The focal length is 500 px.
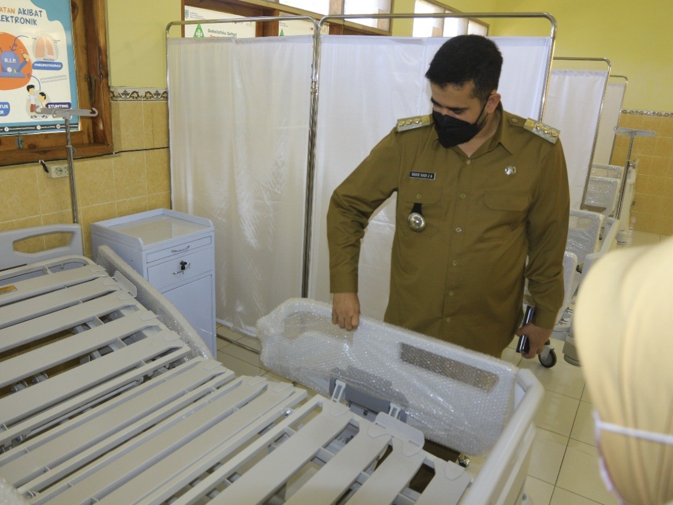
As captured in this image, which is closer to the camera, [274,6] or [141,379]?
[141,379]

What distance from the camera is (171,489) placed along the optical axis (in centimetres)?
132

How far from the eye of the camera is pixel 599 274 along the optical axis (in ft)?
1.40

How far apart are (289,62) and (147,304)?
1512 mm

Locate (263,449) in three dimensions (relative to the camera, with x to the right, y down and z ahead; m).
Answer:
(-0.23, 0.61, 1.53)

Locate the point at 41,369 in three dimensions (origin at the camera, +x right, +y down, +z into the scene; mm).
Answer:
(-1089, 432, 1818)

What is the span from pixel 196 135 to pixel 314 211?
1031 mm

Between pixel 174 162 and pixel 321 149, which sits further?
pixel 174 162

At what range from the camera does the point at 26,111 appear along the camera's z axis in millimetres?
2649

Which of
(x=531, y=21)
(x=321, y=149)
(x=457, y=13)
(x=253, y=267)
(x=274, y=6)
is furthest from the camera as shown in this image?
(x=531, y=21)

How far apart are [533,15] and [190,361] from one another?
1.94 m

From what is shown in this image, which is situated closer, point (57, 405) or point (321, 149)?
point (57, 405)

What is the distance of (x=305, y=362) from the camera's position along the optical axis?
67.8 inches

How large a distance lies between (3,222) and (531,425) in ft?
8.72

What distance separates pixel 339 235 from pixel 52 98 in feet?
6.71

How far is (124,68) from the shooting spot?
300 cm

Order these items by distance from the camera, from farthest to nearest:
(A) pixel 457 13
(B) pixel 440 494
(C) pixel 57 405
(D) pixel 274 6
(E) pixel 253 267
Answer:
1. (D) pixel 274 6
2. (E) pixel 253 267
3. (A) pixel 457 13
4. (C) pixel 57 405
5. (B) pixel 440 494

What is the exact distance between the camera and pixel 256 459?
1988 mm

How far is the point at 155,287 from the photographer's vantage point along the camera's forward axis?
2699 millimetres

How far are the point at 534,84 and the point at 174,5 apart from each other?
2343mm

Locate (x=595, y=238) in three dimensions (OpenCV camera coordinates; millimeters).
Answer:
(1713, -94, 3319)

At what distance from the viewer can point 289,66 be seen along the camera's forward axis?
2.77 metres

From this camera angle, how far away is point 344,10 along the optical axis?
5.33 meters
